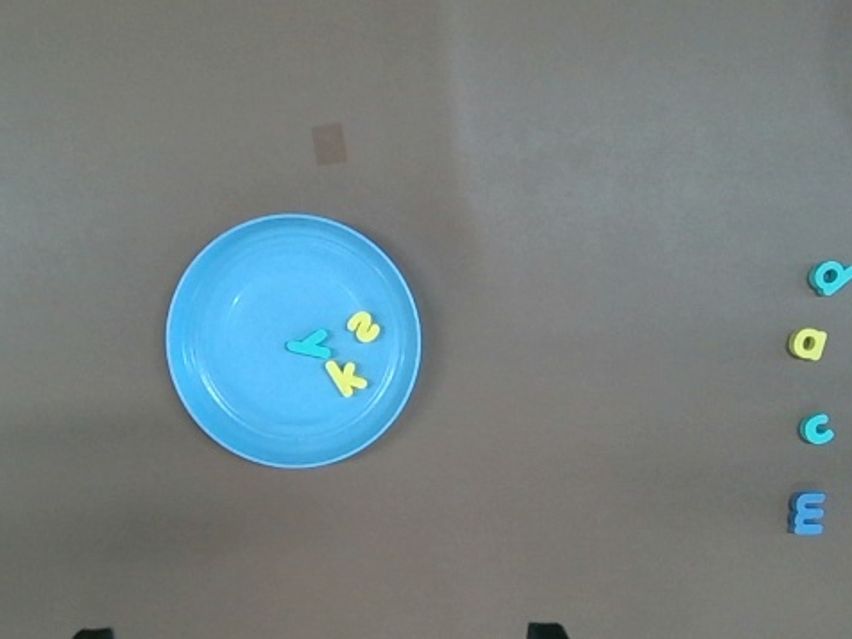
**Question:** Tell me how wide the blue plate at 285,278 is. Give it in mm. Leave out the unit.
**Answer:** 197

